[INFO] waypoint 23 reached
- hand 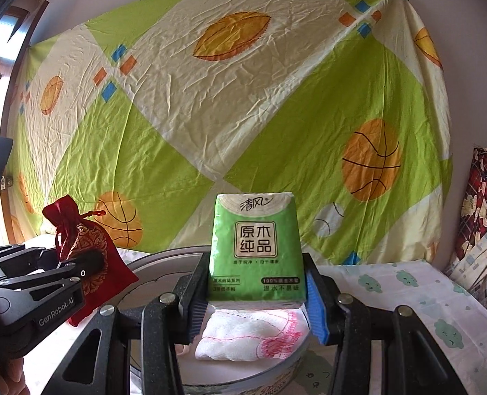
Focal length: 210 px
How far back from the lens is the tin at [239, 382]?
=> 4.1 in
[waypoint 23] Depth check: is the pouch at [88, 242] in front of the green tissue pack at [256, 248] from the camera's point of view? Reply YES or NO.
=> NO
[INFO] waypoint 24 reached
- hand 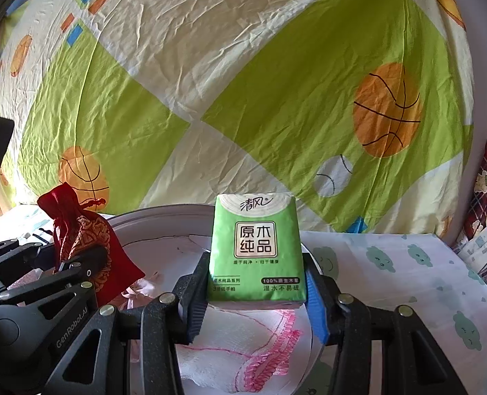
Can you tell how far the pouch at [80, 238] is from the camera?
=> 4.9 in
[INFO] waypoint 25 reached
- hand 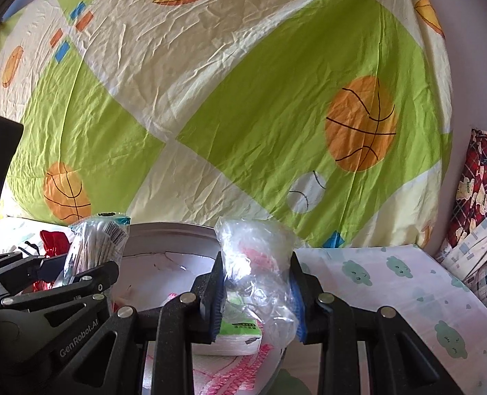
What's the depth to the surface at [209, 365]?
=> 4.3 in
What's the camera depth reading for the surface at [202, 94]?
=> 10.5 in
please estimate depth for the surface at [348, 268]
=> 11.2 in
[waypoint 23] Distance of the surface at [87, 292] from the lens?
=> 5.0 in
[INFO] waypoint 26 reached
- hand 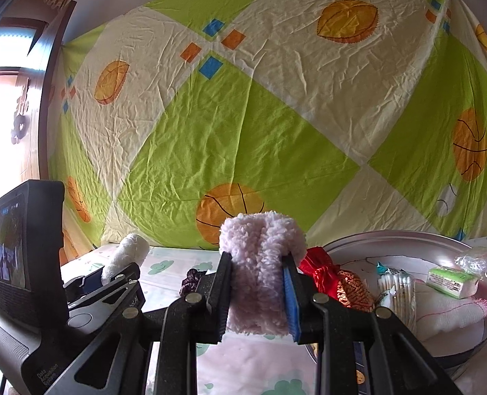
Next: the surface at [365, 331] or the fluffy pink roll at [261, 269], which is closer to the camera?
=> the surface at [365, 331]
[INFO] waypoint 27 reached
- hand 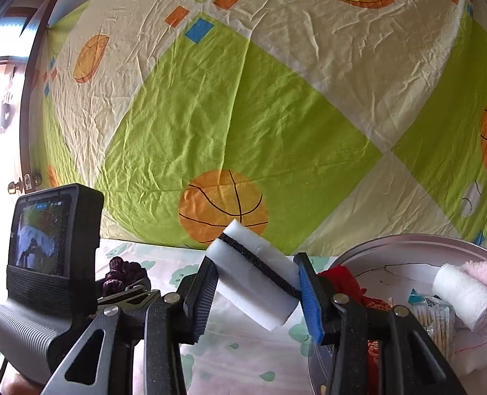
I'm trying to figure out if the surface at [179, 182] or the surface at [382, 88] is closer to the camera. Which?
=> the surface at [382, 88]
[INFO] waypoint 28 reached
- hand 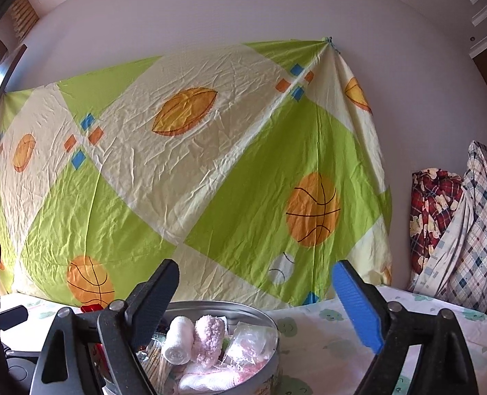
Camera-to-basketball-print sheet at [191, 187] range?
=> 16.8 in
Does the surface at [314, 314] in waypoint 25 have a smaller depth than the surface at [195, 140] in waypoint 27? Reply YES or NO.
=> YES
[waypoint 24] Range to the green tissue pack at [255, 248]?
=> 4.1 in
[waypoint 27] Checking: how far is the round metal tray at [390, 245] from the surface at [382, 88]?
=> 8.6 in
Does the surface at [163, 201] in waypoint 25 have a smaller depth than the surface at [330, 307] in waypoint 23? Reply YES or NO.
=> NO
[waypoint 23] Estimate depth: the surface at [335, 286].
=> 3.3 in
